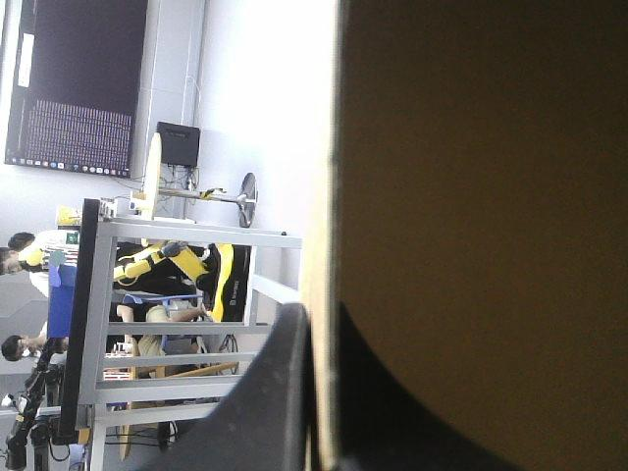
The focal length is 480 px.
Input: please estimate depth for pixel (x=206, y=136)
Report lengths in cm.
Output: 502.4 centimetres
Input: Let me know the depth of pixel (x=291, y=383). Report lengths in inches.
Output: 3.2 inches
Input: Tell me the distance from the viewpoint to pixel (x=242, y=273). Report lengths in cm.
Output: 356.9 centimetres
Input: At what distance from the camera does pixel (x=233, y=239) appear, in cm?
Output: 199.8 centimetres
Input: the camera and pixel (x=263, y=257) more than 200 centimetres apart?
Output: yes
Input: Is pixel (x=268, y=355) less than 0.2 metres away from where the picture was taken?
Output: yes
